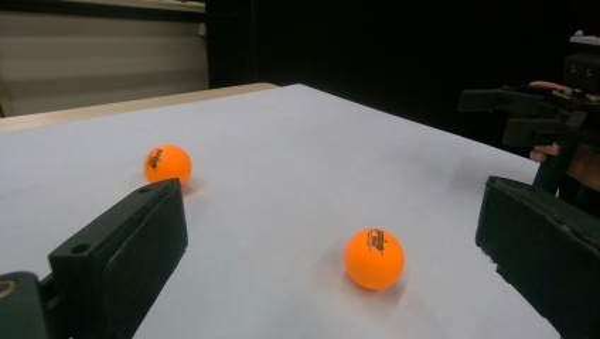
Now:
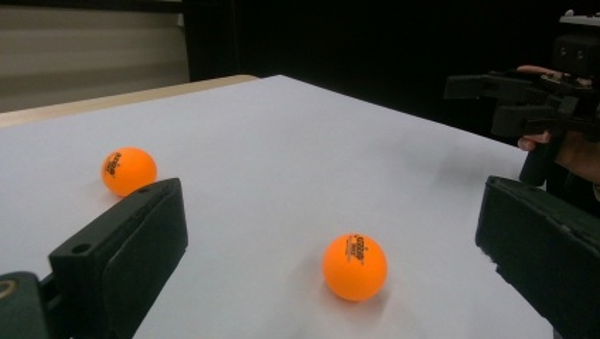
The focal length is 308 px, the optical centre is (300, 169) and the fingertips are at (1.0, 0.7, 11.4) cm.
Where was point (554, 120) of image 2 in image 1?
[563, 133]
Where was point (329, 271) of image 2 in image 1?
[350, 261]
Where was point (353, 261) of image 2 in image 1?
[373, 251]
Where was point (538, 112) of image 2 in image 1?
[547, 124]
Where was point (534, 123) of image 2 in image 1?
[543, 135]
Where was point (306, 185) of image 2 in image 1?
[327, 186]
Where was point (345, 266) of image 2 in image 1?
[367, 256]
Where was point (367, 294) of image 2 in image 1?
[385, 283]
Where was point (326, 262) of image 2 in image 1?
[348, 252]
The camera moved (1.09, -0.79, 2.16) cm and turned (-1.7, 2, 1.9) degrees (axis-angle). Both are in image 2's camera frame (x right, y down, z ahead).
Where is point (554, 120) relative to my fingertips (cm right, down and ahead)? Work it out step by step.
In image 1: (563, 133)
Lens distortion: small
Corrected for the turn = (563, 133) rotated by (1.7, -2, -1.9) degrees = (545, 117)
Shift in x = 545 − 554 = -9 px, too small to triangulate
Depth ≈ 23.7 cm
Right of the camera ≈ 19.7 cm
Down from the camera ≈ -3.8 cm
Offset = (right, down, depth) − fingertips = (19.7, -3.8, 23.7) − (1.0, 0.7, 11.4) = (18.7, -4.5, 12.3) cm
Between the fingers? no
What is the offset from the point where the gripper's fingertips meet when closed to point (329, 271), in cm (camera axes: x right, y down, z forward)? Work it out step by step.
In image 1: (350, 261)
Lens distortion: small
Corrected for the turn = (350, 261) rotated by (1.7, -2, -1.9) degrees = (341, 249)
Shift in y = 249 − 271 = -22 px
Pixels from centre = 249 − 169 = 80 px
Depth = (focal length × move down − pixels from centre × move ahead) ÷ shift = (308 × (-0.79) − 80 × 2.16) ÷ (-22) = (-243.32 − 172.8) ÷ (-22) = -416.12 ÷ (-22) = 18.9 cm
Right of the camera = (x − centre x) × depth ÷ focal length = (329 − 300) × 18.9 ÷ 308 = 1.8 cm
Down from the camera = (y − centre y) × depth ÷ focal length = (271 − 169) × 18.9 ÷ 308 = 6.3 cm
Offset = (right, down, depth) − fingertips = (1.8, 6.3, 18.9) − (1.0, 0.7, 11.4) = (0.8, 5.6, 7.5) cm
Between the fingers? no
